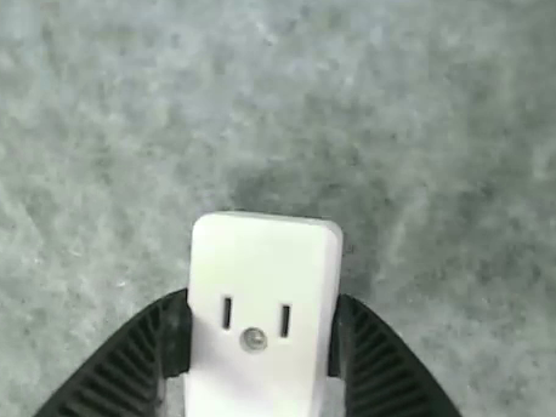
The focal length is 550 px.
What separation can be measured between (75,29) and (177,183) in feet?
0.123

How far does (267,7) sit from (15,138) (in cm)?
6.2

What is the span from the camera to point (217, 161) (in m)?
0.122

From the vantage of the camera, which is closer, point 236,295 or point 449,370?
point 236,295

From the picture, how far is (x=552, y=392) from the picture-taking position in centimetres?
13.8

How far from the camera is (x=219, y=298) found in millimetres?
115

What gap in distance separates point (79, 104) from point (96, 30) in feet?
0.052

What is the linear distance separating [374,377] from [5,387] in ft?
0.329

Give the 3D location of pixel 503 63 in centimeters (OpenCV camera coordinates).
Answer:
(4.6, -3.0, 11.3)

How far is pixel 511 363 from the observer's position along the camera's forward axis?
0.135m

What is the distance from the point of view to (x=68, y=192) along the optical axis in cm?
12.6

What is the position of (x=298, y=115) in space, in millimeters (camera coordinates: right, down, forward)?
(4, -20, 118)

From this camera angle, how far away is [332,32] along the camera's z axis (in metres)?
0.113

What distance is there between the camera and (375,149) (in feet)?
0.393

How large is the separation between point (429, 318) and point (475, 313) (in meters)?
0.011

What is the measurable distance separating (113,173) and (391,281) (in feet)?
0.227

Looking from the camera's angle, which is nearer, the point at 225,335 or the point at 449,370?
the point at 225,335

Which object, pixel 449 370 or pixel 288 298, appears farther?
pixel 449 370

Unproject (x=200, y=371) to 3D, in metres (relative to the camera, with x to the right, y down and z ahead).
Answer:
(-0.017, 0.035, 0.118)

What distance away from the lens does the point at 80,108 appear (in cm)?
12.0

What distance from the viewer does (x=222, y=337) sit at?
116mm
